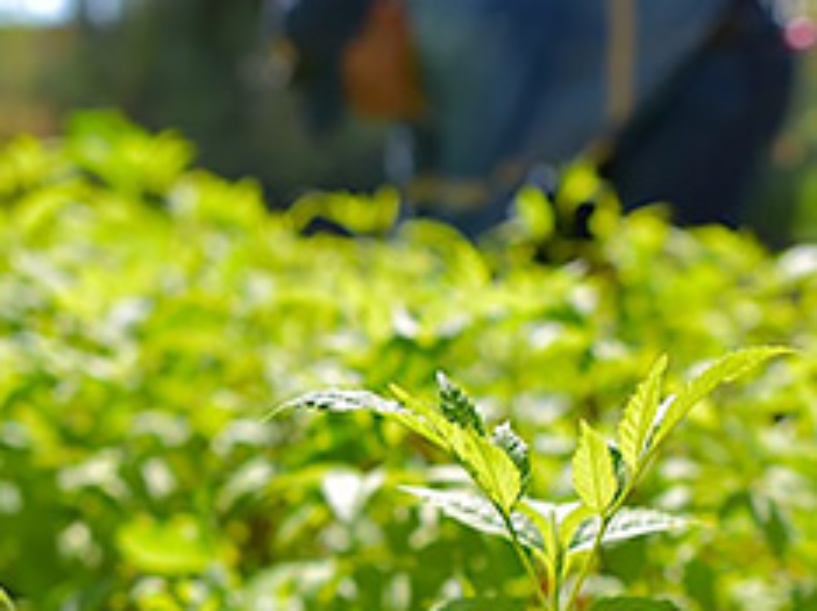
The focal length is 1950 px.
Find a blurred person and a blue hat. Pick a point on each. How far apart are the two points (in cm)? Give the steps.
Blurred person: at (546, 47), depth ≈ 260.7 cm
Blue hat: at (319, 19), depth ≈ 266.6 cm
Difference in the image plane ≈ 31.5 cm
Depth difference = 266.6 - 260.7 = 5.9 cm
Straight-line distance = √(difference in the image plane² + depth difference²) = √(31.5² + 5.9²) = 32.0 cm
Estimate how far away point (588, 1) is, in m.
2.597
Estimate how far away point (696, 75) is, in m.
2.706
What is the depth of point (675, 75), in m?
2.678
